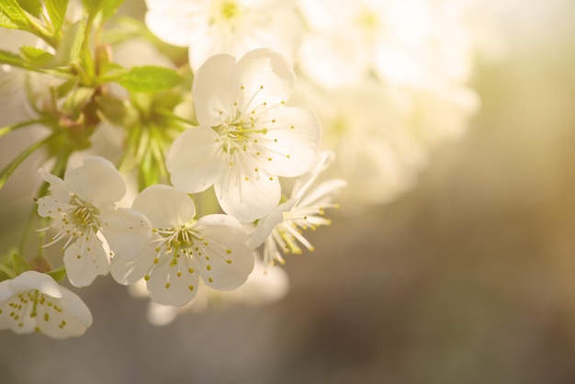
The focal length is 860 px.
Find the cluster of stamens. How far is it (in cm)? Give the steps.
Location: (185, 249)
Endpoints: (155, 247), (231, 260)
Apparent size = sqrt((231 - 155)**2 + (260 - 247)**2) = 77 px
Actual size ~ 1.4 cm
Distance from the camera = focal length * actual size / apparent size = 860 * 1.4 / 77 = 15.6 cm
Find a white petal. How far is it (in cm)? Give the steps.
Location: (224, 253)
Endpoints: (216, 215), (232, 288)
Apparent size = sqrt((232 - 216)**2 + (288 - 215)**2) = 75 px
Actual size ~ 1.3 cm
Distance from the camera = focal length * actual size / apparent size = 860 * 1.3 / 75 = 14.9 cm
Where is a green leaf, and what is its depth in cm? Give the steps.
Location: (150, 79)
Endpoints: (118, 81), (181, 77)
Apparent size = sqrt((181 - 118)**2 + (81 - 77)**2) = 63 px
Actual size ~ 1.1 cm
Distance from the camera = focal length * actual size / apparent size = 860 * 1.1 / 63 = 15.0 cm
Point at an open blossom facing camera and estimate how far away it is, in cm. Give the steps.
Location: (243, 133)
Endpoints: (227, 212), (264, 50)
Apparent size = sqrt((264 - 227)**2 + (212 - 50)**2) = 166 px
Actual size ~ 2.9 cm
Distance from the camera = focal length * actual size / apparent size = 860 * 2.9 / 166 = 15.0 cm
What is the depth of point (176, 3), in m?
0.167
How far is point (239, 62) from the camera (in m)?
0.147
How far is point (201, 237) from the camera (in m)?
0.151
